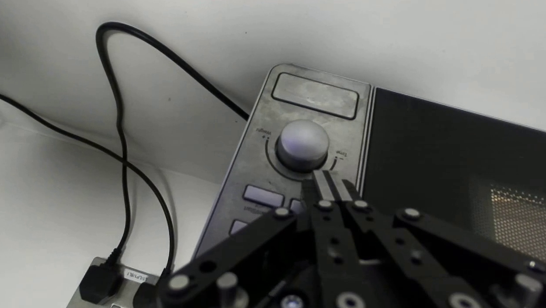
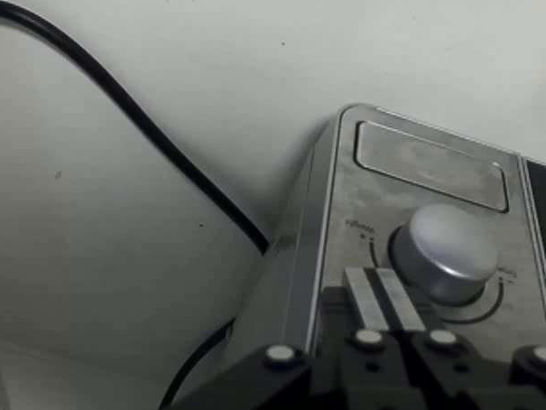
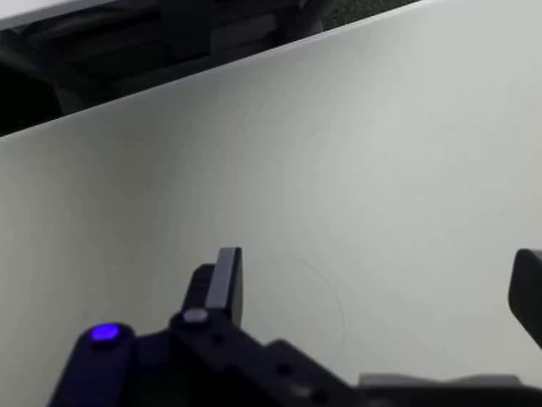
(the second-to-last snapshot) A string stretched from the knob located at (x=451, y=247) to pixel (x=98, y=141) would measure 18.8cm.
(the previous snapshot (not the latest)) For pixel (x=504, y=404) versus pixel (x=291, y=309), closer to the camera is pixel (x=504, y=404).
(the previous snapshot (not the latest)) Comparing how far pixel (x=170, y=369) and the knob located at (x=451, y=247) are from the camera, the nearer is the knob located at (x=451, y=247).
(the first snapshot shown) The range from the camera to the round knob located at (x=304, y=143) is 17.9cm.
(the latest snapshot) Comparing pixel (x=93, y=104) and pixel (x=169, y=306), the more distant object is pixel (x=93, y=104).
